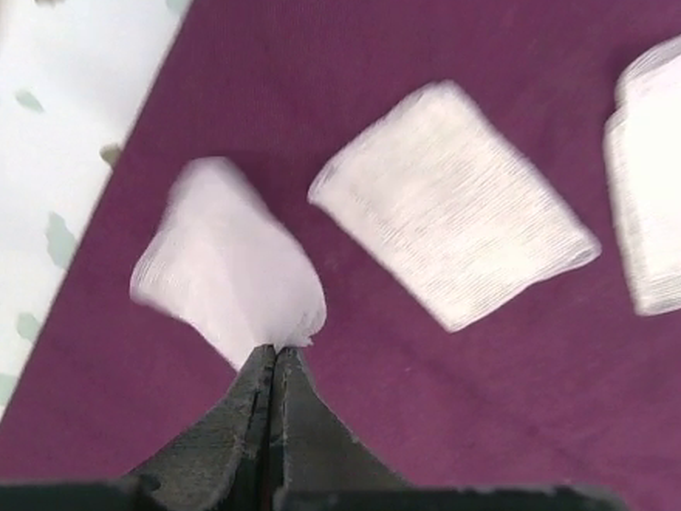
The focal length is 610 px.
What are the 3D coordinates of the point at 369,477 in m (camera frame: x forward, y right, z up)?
(0.074, 0.003, -0.027)

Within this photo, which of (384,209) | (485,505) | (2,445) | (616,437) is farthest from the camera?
(2,445)

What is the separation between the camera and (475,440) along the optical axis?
0.212m

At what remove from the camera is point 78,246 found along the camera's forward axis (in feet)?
0.647

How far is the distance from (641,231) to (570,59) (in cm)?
5.2

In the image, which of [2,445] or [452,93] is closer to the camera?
[452,93]

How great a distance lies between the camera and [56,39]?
0.169m

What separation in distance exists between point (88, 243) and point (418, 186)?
0.109 m

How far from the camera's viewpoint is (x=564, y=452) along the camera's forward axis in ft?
0.687

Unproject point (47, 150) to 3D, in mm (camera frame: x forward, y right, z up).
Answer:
(185, -92, 33)

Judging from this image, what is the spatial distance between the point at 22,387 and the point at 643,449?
22.7 centimetres

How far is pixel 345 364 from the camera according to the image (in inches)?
8.04

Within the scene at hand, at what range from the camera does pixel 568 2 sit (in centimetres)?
14.8

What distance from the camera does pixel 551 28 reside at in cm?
15.2

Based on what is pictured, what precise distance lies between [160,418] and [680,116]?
7.71 inches

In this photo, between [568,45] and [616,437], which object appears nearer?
[568,45]

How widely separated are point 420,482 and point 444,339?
0.210ft

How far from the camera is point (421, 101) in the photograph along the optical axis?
162mm

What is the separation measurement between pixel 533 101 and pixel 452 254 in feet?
0.159

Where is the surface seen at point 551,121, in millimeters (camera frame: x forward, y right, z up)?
(161, 56, 35)

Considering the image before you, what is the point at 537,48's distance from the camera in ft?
0.505

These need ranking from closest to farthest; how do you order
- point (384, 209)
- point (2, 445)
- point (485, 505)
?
point (485, 505) → point (384, 209) → point (2, 445)

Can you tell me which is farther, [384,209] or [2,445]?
[2,445]
